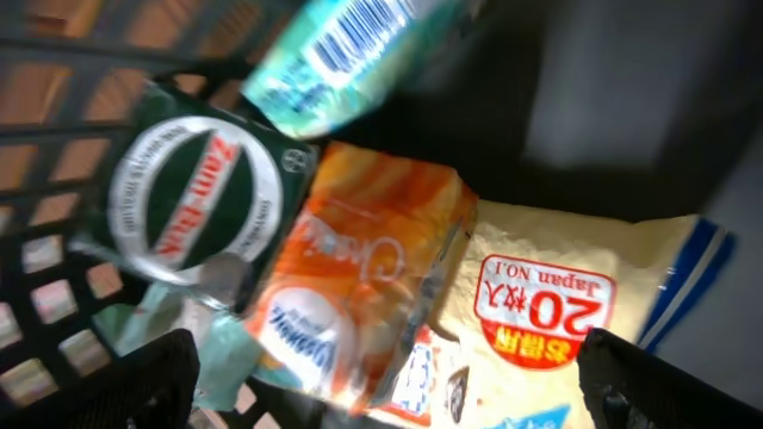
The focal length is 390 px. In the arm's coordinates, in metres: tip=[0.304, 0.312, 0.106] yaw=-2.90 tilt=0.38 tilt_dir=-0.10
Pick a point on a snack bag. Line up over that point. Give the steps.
Snack bag: pixel (364, 263)
Going straight down, the gripper lands at: (402, 314)
Offset right in the image ≈ -0.013 m
Offset up in the image ≈ 0.013 m
Image right, in the arm's axes = (cos(yaw), sin(yaw)) = (cos(-2.90), sin(-2.90)) = (-0.971, -0.239)
Image up, in the arm's axes = (-sin(yaw), cos(yaw)) = (0.239, -0.971)
Move = offset right × image right + offset up × image up = -0.013 × (-0.971, -0.239) + 0.013 × (0.239, -0.971) = (0.016, -0.010) m
New position = tip + move = (0.304, 0.312) + (0.016, -0.010) = (0.320, 0.302) m
Length of the move = √(0.016² + (-0.010)²) = 0.019 m
Lined up already (within 0.02 m)? 0.019 < 0.02, so yes
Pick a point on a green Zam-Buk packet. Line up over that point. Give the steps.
Green Zam-Buk packet: pixel (199, 200)
Going straight down, the gripper lands at: (402, 314)
Offset right in the image ≈ -0.076 m
Offset up in the image ≈ 0.024 m
Image right, in the arm's axes = (cos(yaw), sin(yaw)) = (cos(-2.90), sin(-2.90)) = (-0.971, -0.239)
Image up, in the arm's axes = (-sin(yaw), cos(yaw)) = (0.239, -0.971)
Move = offset right × image right + offset up × image up = -0.076 × (-0.971, -0.239) + 0.024 × (0.239, -0.971) = (0.080, -0.005) m
New position = tip + move = (0.304, 0.312) + (0.080, -0.005) = (0.384, 0.307) m
Length of the move = √(0.080² + (-0.005)²) = 0.080 m
Lined up already (within 0.02 m)? 0.080 ≥ 0.02, so no
